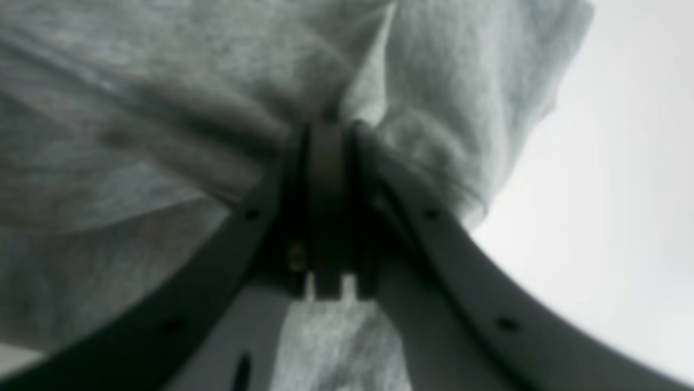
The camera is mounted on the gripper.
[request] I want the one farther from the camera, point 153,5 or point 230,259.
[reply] Point 153,5
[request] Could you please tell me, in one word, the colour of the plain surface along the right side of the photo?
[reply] White
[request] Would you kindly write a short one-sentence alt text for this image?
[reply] A dark gripper reaches in from the bottom over a crumpled piece of fabric on a plain surface.
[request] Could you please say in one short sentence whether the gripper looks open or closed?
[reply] The gripper looks closed, or nearly so, with its fingers close together at the tips.
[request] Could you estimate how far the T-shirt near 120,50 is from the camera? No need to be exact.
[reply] 117 millimetres
